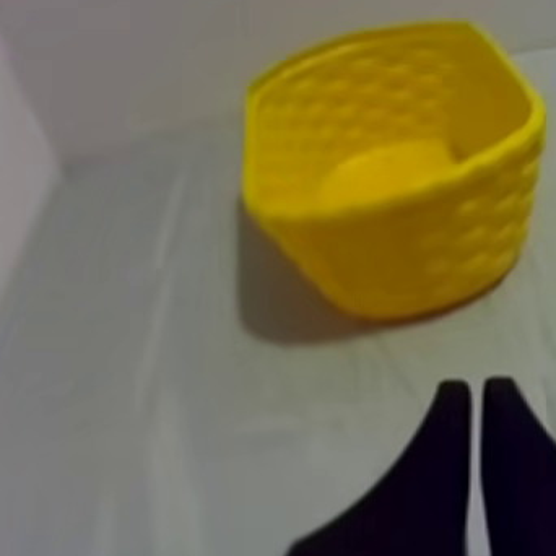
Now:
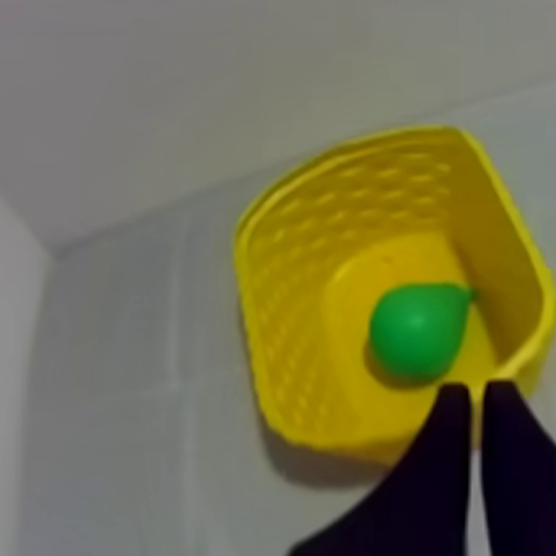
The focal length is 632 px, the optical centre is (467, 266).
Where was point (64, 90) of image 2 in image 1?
out of view
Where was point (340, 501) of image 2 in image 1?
[306, 351]
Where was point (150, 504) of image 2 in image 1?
[106, 362]
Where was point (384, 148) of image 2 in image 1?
[396, 41]
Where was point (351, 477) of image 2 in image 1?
[322, 330]
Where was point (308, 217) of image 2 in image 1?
[318, 101]
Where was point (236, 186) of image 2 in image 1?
hidden
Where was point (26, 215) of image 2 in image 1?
[48, 126]
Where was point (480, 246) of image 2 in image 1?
[477, 136]
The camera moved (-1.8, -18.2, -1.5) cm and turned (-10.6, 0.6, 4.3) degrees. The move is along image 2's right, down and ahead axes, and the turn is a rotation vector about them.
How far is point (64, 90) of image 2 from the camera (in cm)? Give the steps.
Same point in image 1: out of view, so can't triangulate
Depth ≈ 50.3 cm
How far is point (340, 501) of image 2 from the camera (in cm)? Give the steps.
Same point in image 1: (306, 351)
Lens distortion: too large to triangulate
Depth ≈ 42.9 cm
